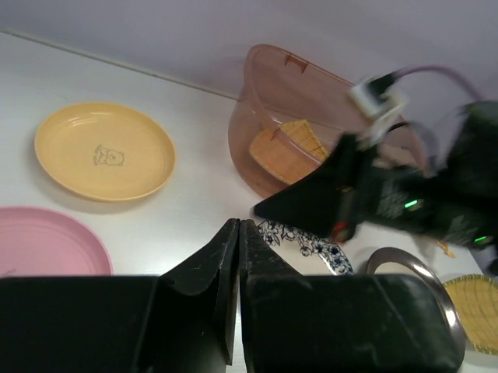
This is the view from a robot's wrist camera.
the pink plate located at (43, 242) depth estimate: 0.364 m
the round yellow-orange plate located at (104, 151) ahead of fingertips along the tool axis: 0.266 m
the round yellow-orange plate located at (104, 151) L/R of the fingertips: left
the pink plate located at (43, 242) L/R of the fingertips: left
